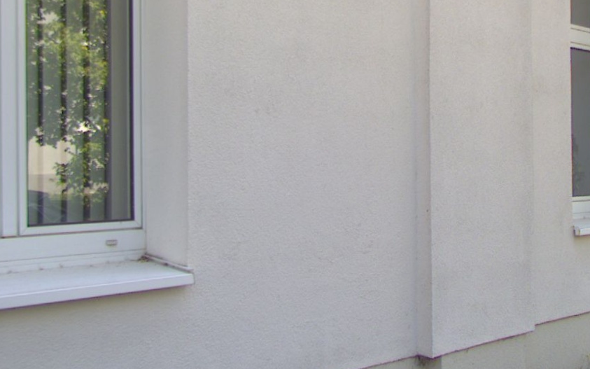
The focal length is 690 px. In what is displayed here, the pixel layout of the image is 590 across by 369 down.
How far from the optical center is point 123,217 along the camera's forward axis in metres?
3.09

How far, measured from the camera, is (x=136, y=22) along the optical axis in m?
3.12

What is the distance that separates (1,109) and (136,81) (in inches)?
23.1

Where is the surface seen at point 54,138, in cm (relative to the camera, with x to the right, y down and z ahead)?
(-115, -21, 338)

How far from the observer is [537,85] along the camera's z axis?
426 centimetres

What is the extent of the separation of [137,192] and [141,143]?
0.70 feet

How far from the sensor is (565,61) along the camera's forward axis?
203 inches

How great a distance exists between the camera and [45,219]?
3.35m

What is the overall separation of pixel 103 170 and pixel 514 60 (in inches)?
93.3

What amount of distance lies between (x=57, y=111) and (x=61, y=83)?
13 cm

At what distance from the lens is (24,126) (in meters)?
3.16

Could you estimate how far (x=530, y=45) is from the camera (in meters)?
4.23

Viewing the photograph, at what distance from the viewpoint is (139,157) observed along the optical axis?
3.13m

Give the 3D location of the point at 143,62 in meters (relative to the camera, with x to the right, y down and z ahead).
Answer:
(-0.67, -0.53, 3.14)

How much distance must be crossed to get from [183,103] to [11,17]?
100 centimetres

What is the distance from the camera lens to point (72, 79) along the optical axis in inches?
136

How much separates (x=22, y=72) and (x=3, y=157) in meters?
0.63

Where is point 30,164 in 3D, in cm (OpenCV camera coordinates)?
(-105, -8, 283)
